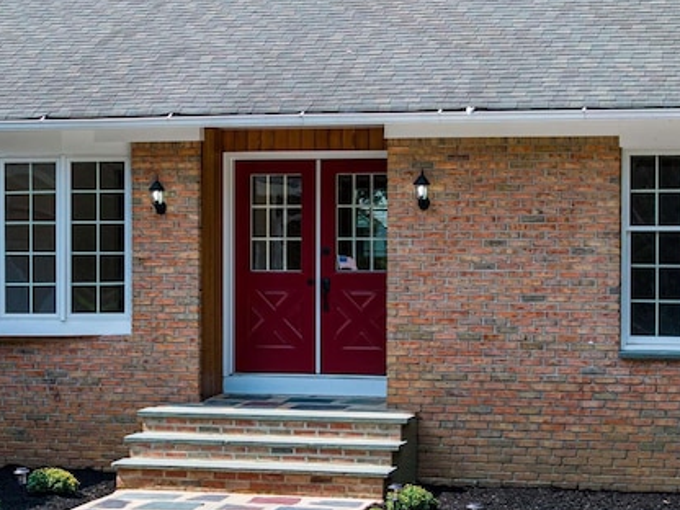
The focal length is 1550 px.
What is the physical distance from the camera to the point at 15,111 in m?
13.9

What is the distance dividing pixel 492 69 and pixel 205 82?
2.59 metres

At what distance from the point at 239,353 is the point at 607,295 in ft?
12.0

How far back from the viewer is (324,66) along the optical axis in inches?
558

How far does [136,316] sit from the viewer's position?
13919 mm

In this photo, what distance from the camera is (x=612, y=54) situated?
13.7 meters

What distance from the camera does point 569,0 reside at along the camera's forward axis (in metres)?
15.1

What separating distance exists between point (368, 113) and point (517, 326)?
2200 millimetres

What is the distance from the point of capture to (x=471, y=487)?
13197 millimetres

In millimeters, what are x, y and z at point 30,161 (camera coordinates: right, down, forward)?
(-2858, -869, 14195)

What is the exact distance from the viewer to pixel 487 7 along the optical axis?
15149 mm

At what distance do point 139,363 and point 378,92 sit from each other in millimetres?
3245

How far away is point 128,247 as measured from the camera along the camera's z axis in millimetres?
13982

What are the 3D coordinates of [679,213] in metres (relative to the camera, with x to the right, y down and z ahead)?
(2.85, -0.35, 13.15)

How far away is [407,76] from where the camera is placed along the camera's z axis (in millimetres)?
13729

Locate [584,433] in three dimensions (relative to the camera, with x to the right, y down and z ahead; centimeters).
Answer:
(206, 151, 1308)

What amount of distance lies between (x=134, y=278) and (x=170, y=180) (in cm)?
95

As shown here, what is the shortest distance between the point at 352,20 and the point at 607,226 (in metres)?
3.66
